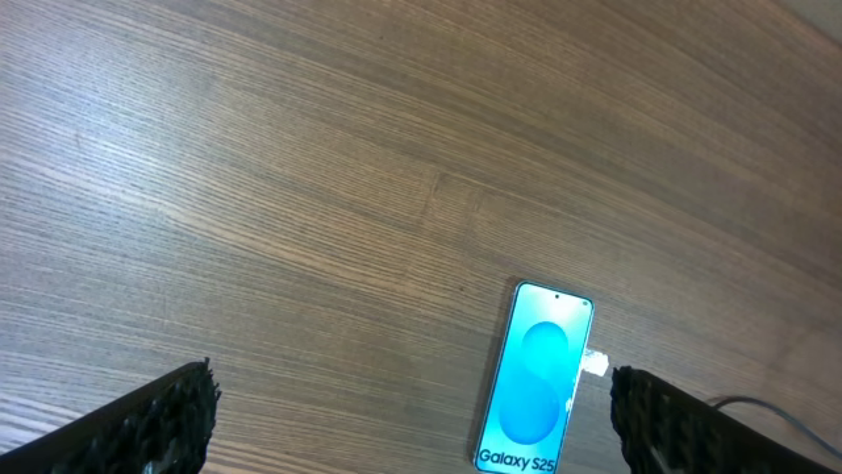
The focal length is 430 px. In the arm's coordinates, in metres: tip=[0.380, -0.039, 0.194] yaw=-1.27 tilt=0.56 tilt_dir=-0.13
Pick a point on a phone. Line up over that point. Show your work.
Phone: at (550, 315)
Going straight down, the gripper lands at: (342, 299)
Offset right in the picture ~ 0.160 m
Offset up in the picture ~ -0.013 m
Picture right, in the arm's axes = (cos(yaw), sin(yaw)) = (cos(-1.27), sin(-1.27)) = (0.296, -0.955)
Picture up, in the arm's axes = (-sin(yaw), cos(yaw)) = (0.955, 0.296)
Move = offset right * picture right + offset up * picture up = 0.160 * (0.296, -0.955) + (-0.013) * (0.955, 0.296) = (0.035, -0.157) m
New position = tip + move = (0.380, -0.039) + (0.035, -0.157) = (0.415, -0.196) m
Distance to move = sqrt(0.035**2 + (-0.157)**2) = 0.161 m
Lined up before the move (within 0.02 m)? 0.161 >= 0.02, so no
